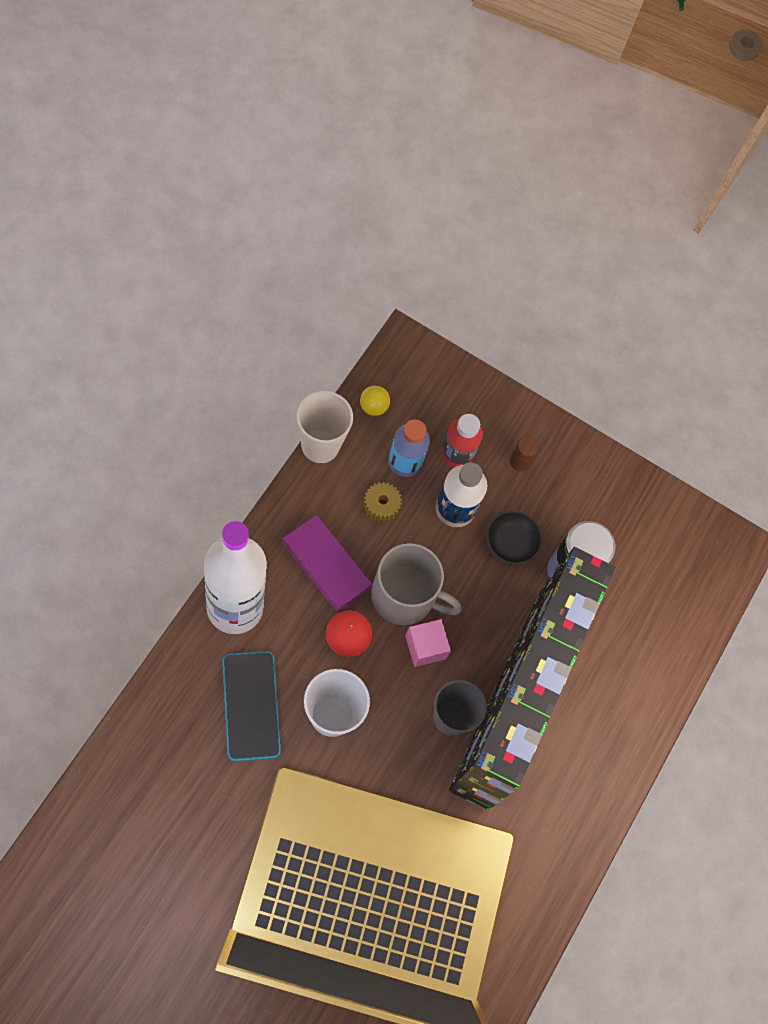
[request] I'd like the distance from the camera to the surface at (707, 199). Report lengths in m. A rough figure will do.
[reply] About 2.9m.
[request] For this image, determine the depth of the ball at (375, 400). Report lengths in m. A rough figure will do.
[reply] Estimated at 1.9m.
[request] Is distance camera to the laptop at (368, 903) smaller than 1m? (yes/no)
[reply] No
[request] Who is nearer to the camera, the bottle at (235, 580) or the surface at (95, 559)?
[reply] Closer: the bottle at (235, 580)
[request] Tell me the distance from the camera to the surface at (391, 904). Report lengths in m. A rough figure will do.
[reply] The depth is 1.7m.
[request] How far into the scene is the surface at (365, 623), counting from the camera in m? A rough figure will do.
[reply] It's about 1.8m away.
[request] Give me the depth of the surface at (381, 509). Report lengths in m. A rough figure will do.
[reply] The depth is 1.8m.
